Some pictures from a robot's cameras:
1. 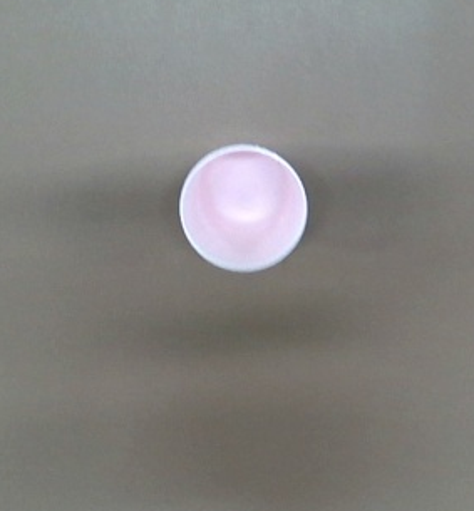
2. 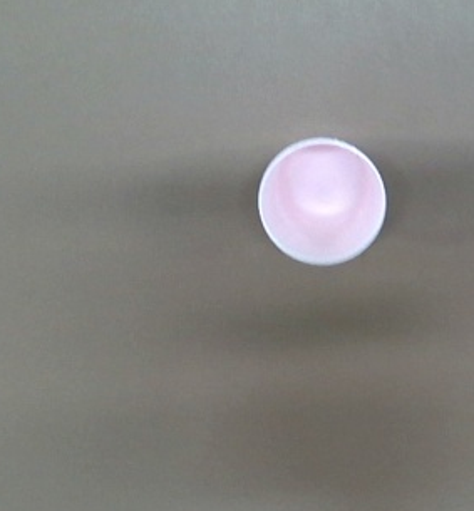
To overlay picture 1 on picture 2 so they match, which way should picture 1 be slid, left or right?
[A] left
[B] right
[B]
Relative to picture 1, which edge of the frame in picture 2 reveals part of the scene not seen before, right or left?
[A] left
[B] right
[A]
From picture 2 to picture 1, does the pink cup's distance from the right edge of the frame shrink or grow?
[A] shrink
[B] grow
[B]
